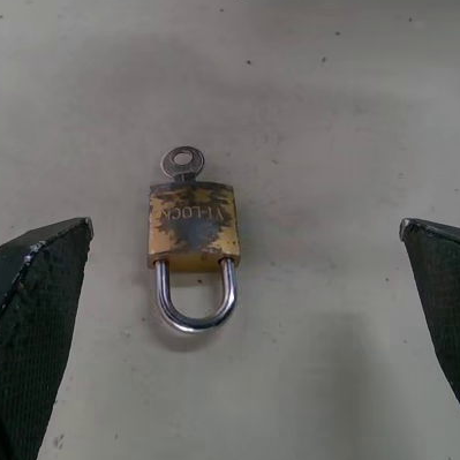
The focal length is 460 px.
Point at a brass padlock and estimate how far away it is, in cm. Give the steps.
Pixel: (194, 228)
Edges: (149, 238), (239, 241)
Apparent size = √((239 − 149)² + (241 − 238)²) = 90 px
True size ≈ 2.3 cm
Distance from the camera = focal length × true size / apparent size = 460 × 2.3 / 90 = 11.8 cm
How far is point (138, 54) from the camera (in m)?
0.168
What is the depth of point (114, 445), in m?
0.091
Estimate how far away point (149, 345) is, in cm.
10.4
